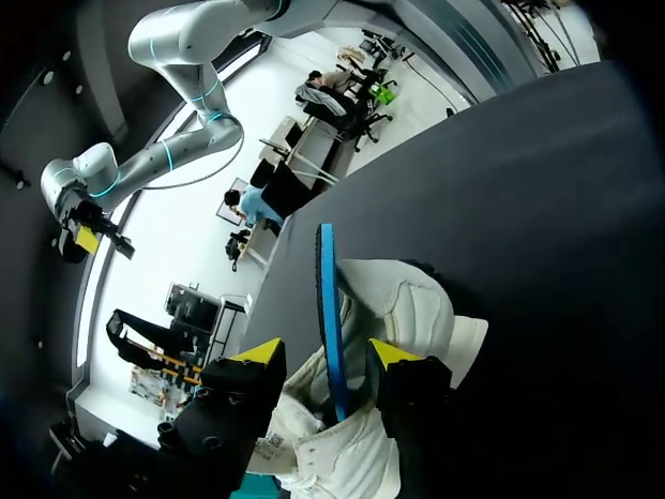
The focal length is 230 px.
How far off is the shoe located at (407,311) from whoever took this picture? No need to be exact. About 11cm.
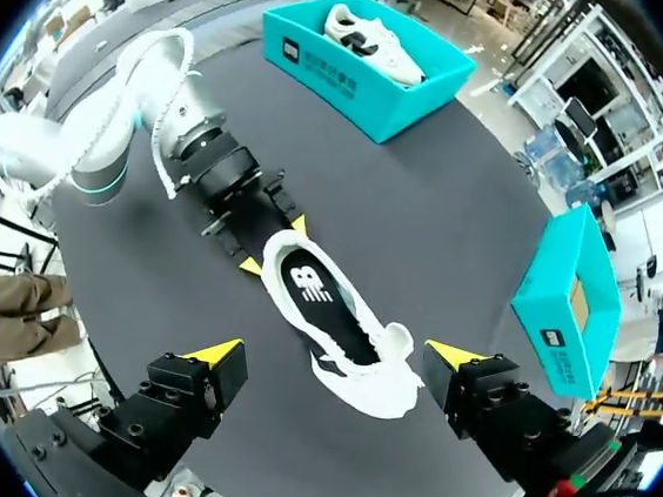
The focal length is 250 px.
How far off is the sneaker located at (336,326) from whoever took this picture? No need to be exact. About 31cm.
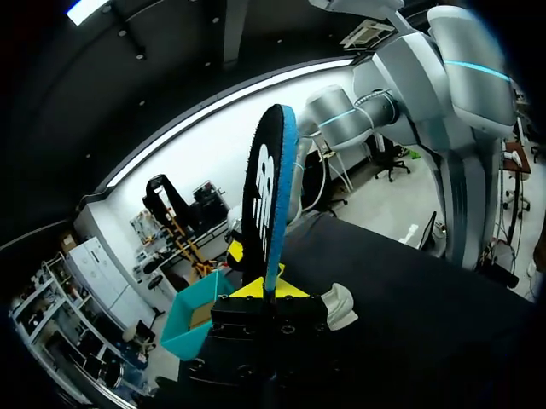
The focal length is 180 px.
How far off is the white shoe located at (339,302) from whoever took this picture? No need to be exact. About 38cm.
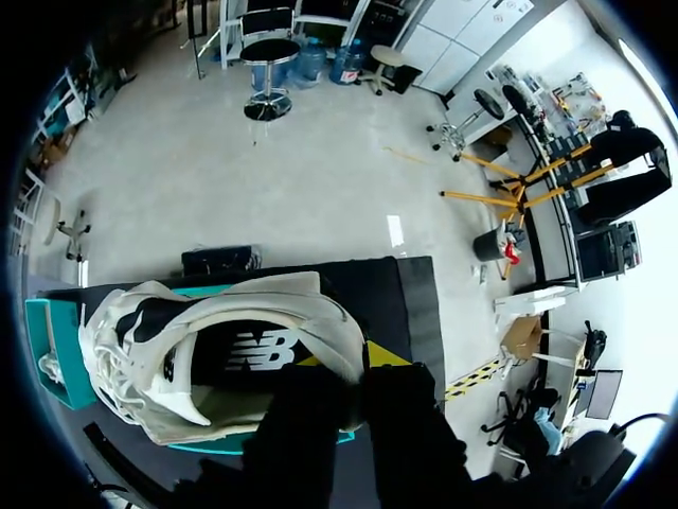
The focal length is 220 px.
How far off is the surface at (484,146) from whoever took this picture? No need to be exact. About 207cm.
